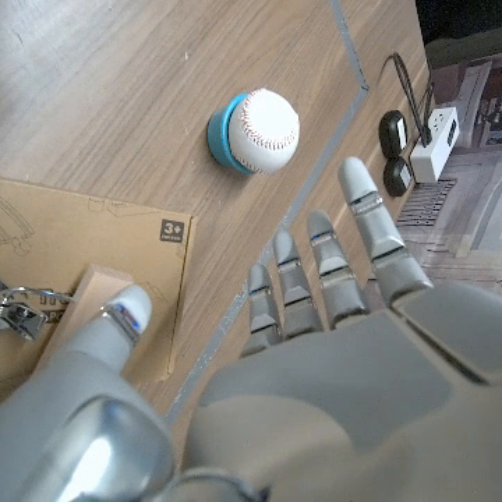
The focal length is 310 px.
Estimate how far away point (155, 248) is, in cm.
25.5
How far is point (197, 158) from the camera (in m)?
0.333
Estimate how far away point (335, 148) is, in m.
0.487
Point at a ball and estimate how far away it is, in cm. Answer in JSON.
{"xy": [264, 120], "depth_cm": 28.0}
